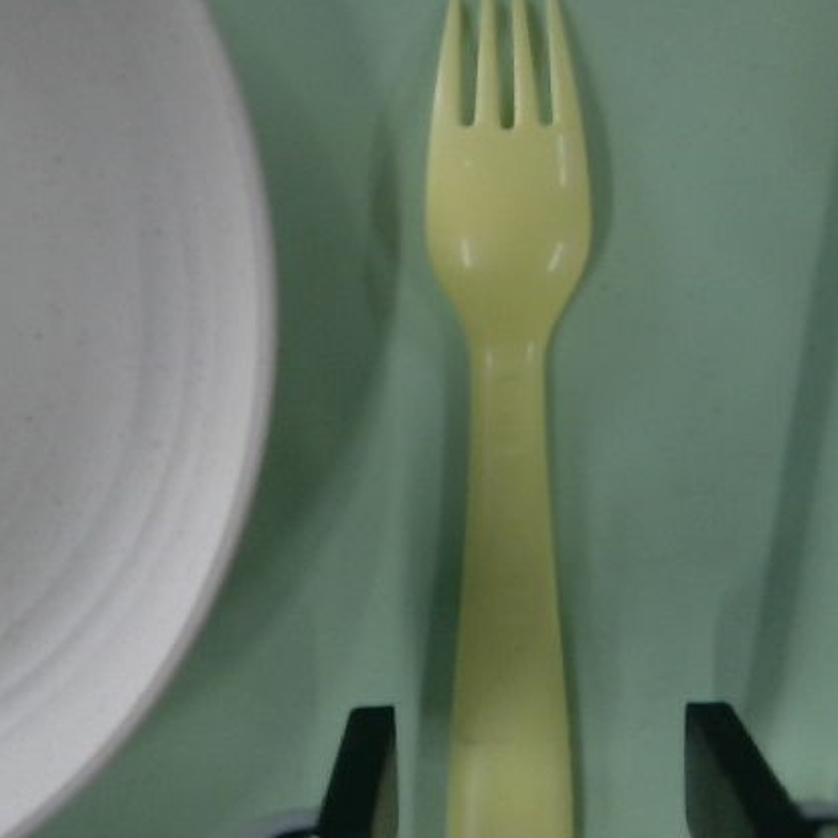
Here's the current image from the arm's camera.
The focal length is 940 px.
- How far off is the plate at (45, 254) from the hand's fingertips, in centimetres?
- Approximately 11.8 cm.
